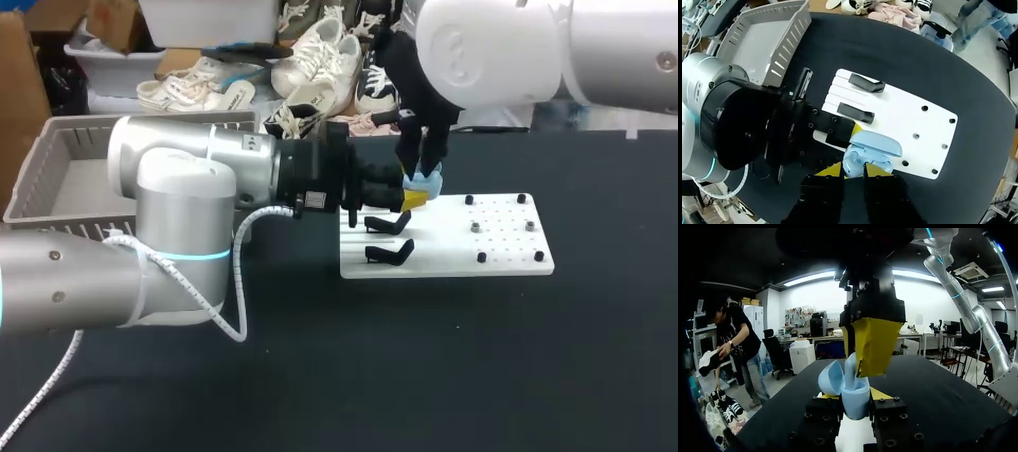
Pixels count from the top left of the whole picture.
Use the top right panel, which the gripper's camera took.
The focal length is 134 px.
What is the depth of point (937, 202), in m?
0.242
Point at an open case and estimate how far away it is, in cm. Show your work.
Location: (868, 151)
Endpoints: (843, 156), (901, 147)
Size in pixels = √((901 − 843)² + (156 − 147)²) = 59 px
Real size ≈ 4.9 cm
Distance = focal length × real size / size in pixels = 134 × 4.9 / 59 = 11.1 cm
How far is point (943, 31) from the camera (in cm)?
80.8
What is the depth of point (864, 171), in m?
0.099
